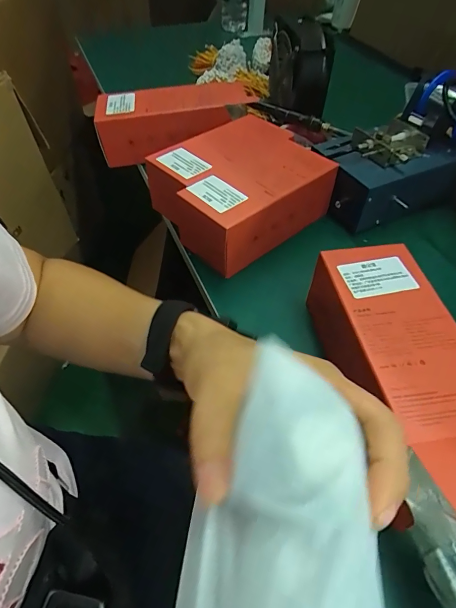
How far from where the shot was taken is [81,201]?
146.8cm

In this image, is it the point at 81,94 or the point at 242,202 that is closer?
the point at 242,202

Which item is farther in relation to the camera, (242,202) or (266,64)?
(266,64)

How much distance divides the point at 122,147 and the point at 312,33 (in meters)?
0.345

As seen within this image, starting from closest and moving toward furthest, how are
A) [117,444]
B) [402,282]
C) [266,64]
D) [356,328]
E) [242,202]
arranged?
[356,328] < [402,282] < [242,202] < [117,444] < [266,64]

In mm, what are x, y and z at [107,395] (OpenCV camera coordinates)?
(-271, 206, 843)

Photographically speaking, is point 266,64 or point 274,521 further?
point 266,64

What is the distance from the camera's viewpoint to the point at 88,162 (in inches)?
54.13

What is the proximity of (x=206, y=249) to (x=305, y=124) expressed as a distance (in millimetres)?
285

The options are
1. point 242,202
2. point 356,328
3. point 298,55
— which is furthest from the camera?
point 298,55

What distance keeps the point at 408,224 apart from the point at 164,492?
1.476ft

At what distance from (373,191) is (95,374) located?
68.6 centimetres

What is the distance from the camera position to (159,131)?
532 millimetres

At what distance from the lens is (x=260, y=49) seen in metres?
0.757

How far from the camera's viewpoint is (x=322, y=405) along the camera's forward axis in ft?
0.475

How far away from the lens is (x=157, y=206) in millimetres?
493

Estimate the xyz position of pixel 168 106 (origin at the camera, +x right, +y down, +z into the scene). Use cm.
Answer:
(-8.5, -28.5, 53.9)

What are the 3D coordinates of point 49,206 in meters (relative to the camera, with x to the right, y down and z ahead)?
(-0.393, -0.215, 0.822)

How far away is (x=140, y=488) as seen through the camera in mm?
439

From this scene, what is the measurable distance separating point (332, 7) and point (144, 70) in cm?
89.1

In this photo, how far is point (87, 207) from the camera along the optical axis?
58.87 inches

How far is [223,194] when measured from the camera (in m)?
0.413

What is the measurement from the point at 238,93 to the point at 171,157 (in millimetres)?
206
